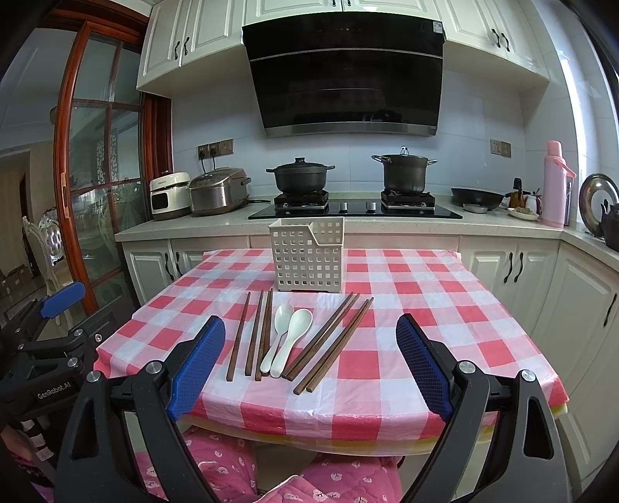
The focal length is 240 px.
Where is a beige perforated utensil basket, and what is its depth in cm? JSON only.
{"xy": [306, 247], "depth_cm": 47.5}
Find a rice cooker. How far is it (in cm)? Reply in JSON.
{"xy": [170, 201], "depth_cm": 106.0}
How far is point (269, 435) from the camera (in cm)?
24.6
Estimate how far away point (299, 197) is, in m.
0.975
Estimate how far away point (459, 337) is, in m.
0.320
